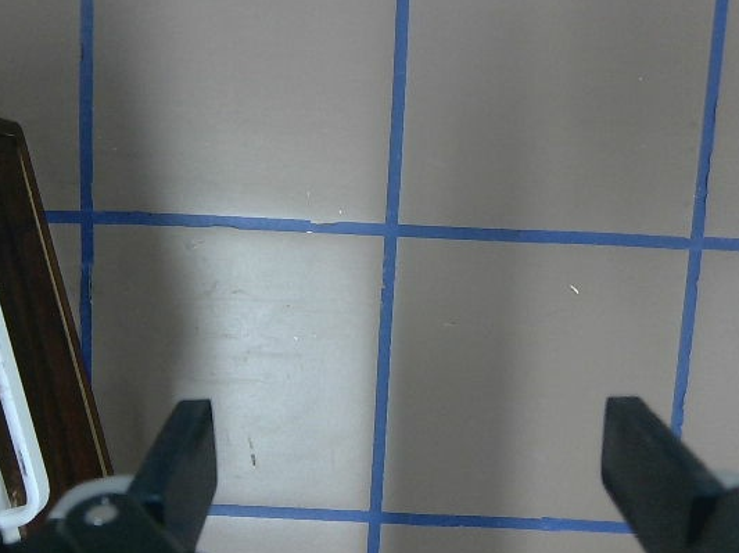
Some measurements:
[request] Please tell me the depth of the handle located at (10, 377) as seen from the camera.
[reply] 35 cm
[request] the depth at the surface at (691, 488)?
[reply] 11 cm
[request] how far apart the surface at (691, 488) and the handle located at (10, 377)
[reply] 34 cm
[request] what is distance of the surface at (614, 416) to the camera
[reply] 14 cm
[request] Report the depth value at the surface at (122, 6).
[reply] 48 cm
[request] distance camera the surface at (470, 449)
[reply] 53 cm
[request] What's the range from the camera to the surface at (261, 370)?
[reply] 52 cm
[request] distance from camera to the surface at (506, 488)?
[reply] 53 cm
